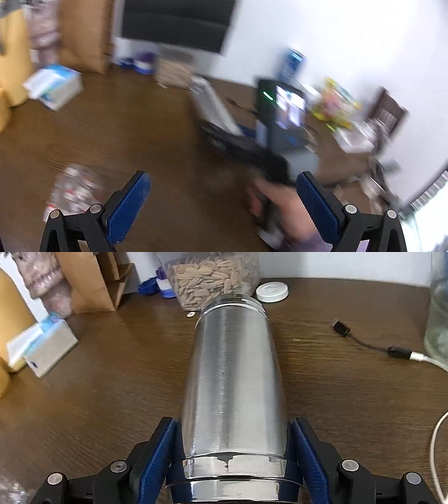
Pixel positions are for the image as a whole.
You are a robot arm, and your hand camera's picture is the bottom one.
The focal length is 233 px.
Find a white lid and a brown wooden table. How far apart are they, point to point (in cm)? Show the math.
White lid: at (272, 291), depth ≈ 27.6 cm
Brown wooden table: at (332, 398), depth ≈ 15.7 cm
Offset in the image plane ≈ 11.4 cm
Depth offset = 27.6 − 15.7 = 11.9 cm
Total distance = √(offset in the image plane² + depth offset²) = √(11.4² + 11.9²) = 16.5 cm
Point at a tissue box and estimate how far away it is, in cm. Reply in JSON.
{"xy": [45, 345], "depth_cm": 29.0}
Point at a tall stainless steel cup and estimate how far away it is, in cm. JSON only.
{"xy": [232, 387], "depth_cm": 10.2}
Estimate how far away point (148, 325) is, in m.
0.311
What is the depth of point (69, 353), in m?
0.326
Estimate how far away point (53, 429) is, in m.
0.200
